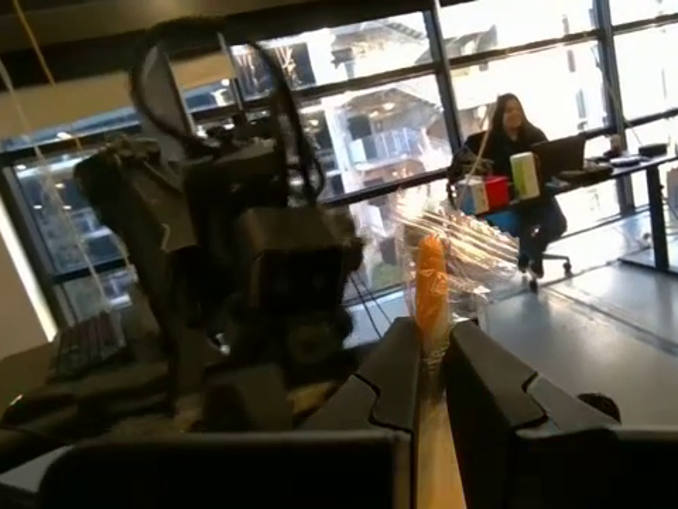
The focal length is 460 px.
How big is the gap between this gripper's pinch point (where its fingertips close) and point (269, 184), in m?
0.181

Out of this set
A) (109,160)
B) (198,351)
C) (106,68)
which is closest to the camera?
(109,160)

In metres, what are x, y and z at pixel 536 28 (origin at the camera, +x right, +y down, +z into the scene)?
(1.606, -1.838, 3.535)

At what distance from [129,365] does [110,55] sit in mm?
2832

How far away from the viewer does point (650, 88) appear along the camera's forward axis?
3827 mm

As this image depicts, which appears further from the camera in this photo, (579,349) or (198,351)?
(579,349)

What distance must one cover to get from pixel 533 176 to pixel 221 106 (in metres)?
2.254

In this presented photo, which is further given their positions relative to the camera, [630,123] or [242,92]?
[630,123]

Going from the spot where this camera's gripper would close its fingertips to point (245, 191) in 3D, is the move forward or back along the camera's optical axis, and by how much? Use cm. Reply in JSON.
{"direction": "forward", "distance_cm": 15.6}

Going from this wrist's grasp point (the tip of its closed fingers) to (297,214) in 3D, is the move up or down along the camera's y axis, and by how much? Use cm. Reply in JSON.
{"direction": "up", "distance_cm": 3.8}

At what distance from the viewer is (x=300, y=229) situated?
0.221 meters

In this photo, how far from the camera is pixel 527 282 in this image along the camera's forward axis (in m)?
3.294

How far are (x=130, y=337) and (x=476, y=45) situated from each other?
3447mm

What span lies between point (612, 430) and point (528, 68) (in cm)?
413.9

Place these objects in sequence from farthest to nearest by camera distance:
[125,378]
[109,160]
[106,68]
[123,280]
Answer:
[123,280] > [106,68] > [125,378] > [109,160]

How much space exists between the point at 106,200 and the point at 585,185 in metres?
2.380

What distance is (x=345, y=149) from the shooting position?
11.721 feet

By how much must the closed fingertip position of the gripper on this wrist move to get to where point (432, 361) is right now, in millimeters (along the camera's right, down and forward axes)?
(-3, 4, -12)

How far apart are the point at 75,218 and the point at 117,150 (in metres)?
3.217

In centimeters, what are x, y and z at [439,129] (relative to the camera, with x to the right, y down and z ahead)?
(82.0, -100.6, 360.3)

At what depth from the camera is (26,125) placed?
307.1 cm

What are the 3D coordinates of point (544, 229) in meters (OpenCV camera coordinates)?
(1.288, -0.155, 2.726)

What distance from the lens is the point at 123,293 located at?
336.9 cm

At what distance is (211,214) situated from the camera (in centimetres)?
26.6

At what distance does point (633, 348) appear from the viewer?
2.061m

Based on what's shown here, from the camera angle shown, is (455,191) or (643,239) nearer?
(455,191)

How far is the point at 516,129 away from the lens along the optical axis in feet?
8.375
